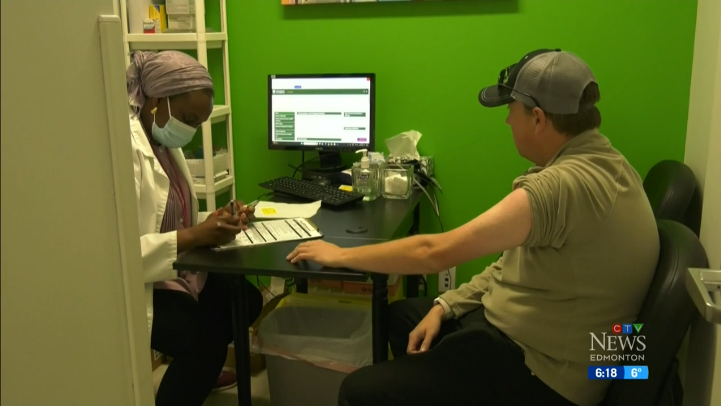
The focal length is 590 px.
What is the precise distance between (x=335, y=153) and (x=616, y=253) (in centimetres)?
156

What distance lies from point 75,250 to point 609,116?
2.23 metres

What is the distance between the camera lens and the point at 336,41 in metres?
2.69

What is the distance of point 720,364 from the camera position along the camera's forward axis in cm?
130

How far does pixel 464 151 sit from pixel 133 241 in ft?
6.34

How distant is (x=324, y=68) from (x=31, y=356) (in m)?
2.17

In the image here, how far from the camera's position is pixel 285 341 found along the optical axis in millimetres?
2068

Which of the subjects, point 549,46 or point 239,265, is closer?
point 239,265

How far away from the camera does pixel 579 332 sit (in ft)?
4.64

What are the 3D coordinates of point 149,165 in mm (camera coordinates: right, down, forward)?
(-669, -119, 1882)

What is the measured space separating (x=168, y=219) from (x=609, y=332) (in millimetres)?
1382

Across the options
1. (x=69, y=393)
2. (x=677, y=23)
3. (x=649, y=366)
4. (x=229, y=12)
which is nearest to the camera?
(x=69, y=393)

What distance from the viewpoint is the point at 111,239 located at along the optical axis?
2.83 ft

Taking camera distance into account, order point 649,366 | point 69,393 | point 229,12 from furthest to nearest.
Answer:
point 229,12 > point 649,366 > point 69,393

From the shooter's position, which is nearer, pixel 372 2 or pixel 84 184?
pixel 84 184

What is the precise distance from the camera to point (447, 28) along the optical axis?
256 centimetres

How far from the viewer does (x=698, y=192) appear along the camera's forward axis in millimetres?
1916

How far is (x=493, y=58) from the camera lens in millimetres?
2529

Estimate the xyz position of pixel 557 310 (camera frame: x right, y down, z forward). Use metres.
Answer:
(0.48, 0.26, 1.44)

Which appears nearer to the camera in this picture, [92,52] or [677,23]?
[92,52]

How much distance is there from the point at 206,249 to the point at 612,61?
178 cm

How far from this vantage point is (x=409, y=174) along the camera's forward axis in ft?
7.76

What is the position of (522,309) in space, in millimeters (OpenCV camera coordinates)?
(409, 268, 1497)
